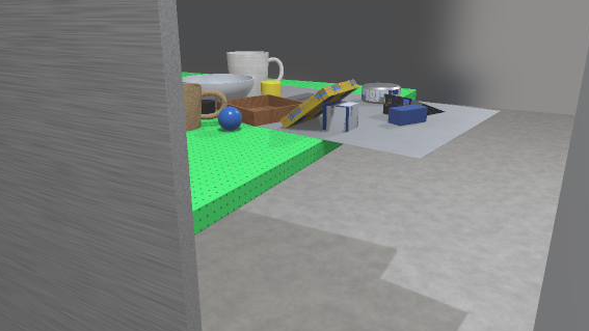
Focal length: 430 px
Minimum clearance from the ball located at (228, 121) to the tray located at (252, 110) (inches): 1.0
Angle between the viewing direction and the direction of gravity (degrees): 71
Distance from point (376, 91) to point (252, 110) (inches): 10.7
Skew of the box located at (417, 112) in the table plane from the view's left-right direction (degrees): 30
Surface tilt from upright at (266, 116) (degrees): 0
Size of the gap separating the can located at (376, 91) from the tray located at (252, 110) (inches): 7.4
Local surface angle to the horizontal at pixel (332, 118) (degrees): 90
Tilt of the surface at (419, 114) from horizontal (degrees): 89
